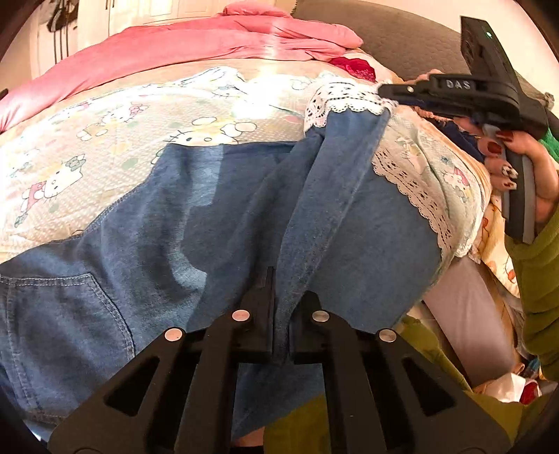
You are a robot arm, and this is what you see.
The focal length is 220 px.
Prompt: is the point at (237, 343) further away than 100 mm from cam
Response: No.

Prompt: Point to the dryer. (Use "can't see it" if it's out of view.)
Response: can't see it

Prompt: Point to the Hello Kitty blanket, then give the depth in millimeters. (Use "can't see it" if it's out of view.)
Response: (104, 139), 212 mm

